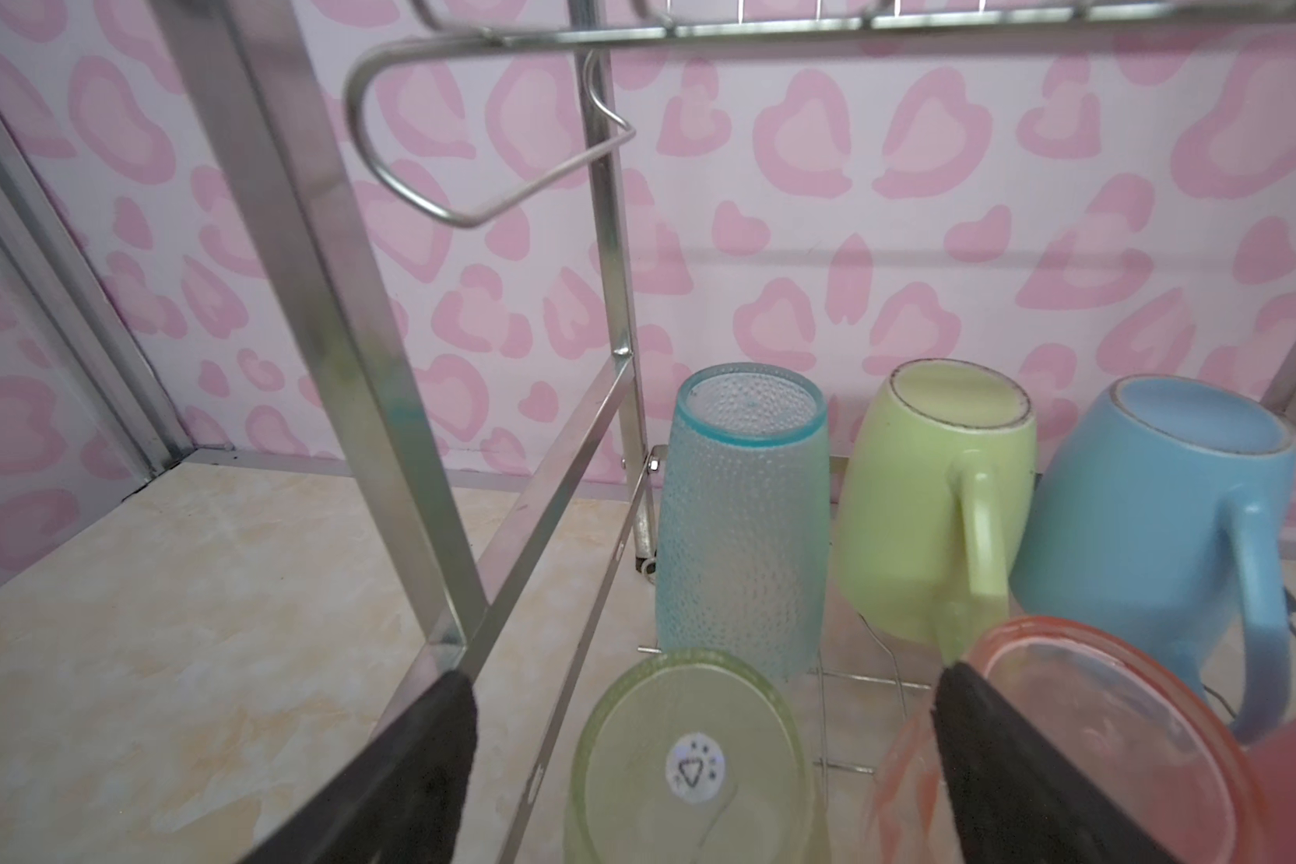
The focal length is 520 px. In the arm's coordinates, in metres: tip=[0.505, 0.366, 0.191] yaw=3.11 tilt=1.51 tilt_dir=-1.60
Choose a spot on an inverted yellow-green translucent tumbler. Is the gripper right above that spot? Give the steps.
Inverted yellow-green translucent tumbler: pixel (644, 739)
Spot straight below the gripper: (701, 792)
Gap right in the picture ≈ -0.012 m
Gap up in the picture ≈ 0.011 m
Picture right, in the arm's axes = (cos(yaw), sin(yaw)) = (cos(3.11), sin(3.11)) = (-1.000, 0.032)
Picture up, in the arm's axes = (-sin(yaw), cos(yaw)) = (-0.032, -1.000)
Move = gap right × picture right + gap up × picture up = -0.012 × (-1.000, 0.032) + 0.011 × (-0.032, -1.000) = (0.012, -0.011) m
New position = tip + move = (0.505, 0.366) + (0.012, -0.011) = (0.517, 0.355) m
Distance to move = √(0.012² + (-0.011)²) = 0.016 m
Lined up (within 0.02 m)? 0.016 < 0.02, so yes
